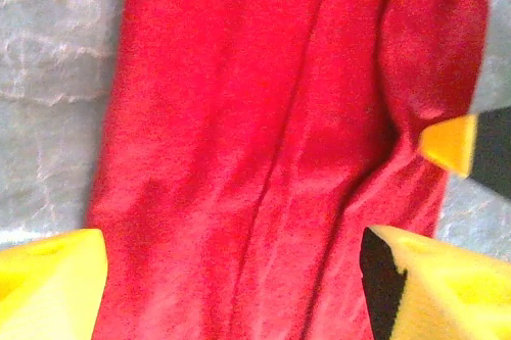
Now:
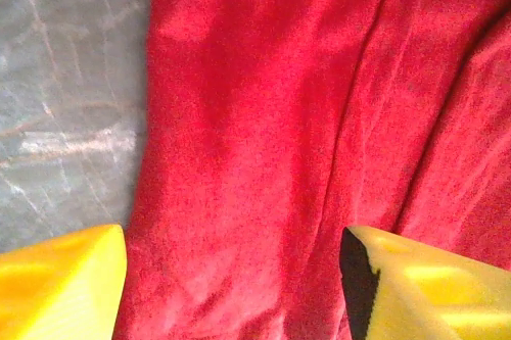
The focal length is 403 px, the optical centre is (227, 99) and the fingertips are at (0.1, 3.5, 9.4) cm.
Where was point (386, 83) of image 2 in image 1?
[278, 232]
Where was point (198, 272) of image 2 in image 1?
out of view
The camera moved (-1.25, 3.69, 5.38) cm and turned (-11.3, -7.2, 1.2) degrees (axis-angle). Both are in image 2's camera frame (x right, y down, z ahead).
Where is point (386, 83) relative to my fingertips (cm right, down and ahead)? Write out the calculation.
Match in image 1: (278, 232)
Lens distortion: small
Without the rotation = (278, 232) rotated by (11.3, 7.2, -1.2) degrees = (329, 149)
Shift in y = 149 − 83 = 66 px
Pixels from centre = 149 − 99 = 50 px
Depth = (focal length × move down − pixels from centre × move ahead) / shift = (403 × 3.69 − 50 × 5.38) / 66 = (1487.07 − 269) / 66 = 1218.07 / 66 = 18.5 cm
Right of the camera = (x − centre x) × depth / focal length = (386 − 227) × 18.5 / 403 = 7.3 cm
Down from the camera = (y − centre y) × depth / focal length = (83 − 99) × 18.5 / 403 = -0.7 cm
From the fingertips = (right, down, depth) − fingertips = (7.3, -0.7, 18.5) − (0.1, 3.5, 9.4) = (7.2, -4.2, 9.1) cm
Between the fingers? no
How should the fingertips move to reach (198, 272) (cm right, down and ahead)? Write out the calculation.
Match in image 1: out of view, so can't triangulate
Estimated depth ≈ 18.4 cm
Right of the camera = (x − centre x) × depth / focal length = (198 − 227) × 18.4 / 403 = -1.3 cm
Down from the camera = (y − centre y) × depth / focal length = (272 − 99) × 18.4 / 403 = 7.9 cm
From the fingertips = (right, down, depth) − fingertips = (-1.3, 7.9, 18.4) − (0.1, 3.5, 9.4) = (-1.4, 4.4, 9.0) cm
Between the fingers? no
